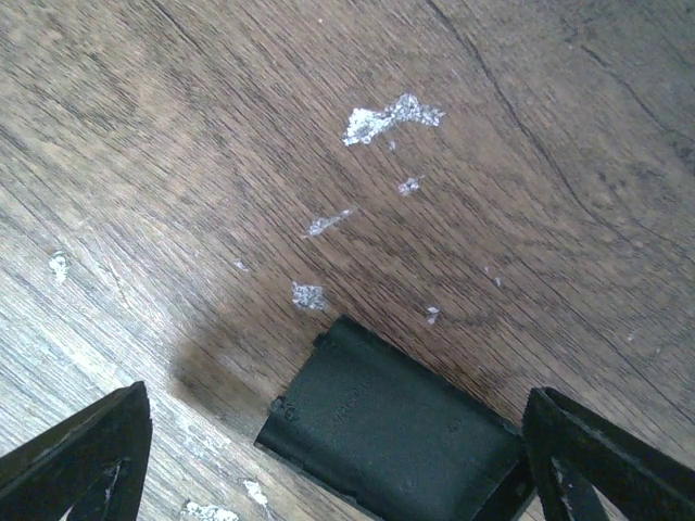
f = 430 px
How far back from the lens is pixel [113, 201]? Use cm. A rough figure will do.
10

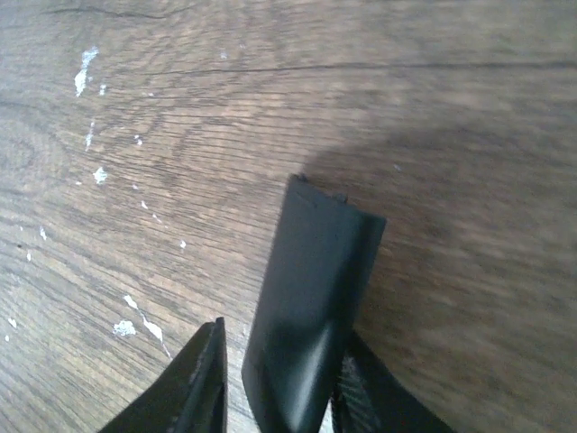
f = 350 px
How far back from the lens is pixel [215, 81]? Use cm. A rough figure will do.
11

